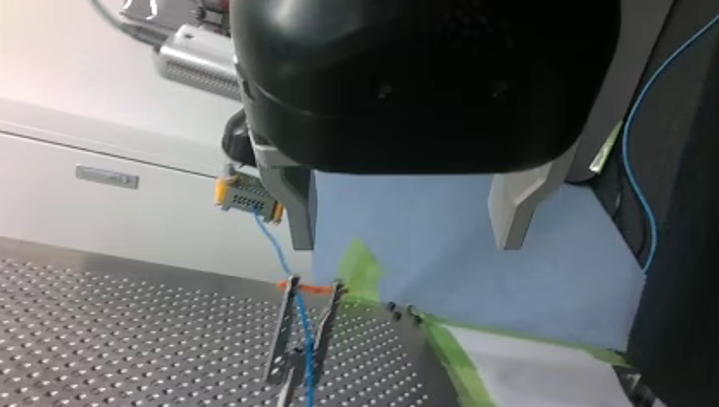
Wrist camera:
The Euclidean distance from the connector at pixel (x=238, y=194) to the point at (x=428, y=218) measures 66.4 cm.
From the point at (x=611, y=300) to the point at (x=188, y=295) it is 73.0 cm.
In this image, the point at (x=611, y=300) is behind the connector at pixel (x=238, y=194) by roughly 47.3 cm.
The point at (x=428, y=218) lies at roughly 107.5 cm from the camera.
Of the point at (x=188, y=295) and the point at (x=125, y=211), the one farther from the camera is the point at (x=125, y=211).
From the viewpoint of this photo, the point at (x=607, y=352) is 80.6 cm away.
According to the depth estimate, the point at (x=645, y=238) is 101.4 cm from the camera.
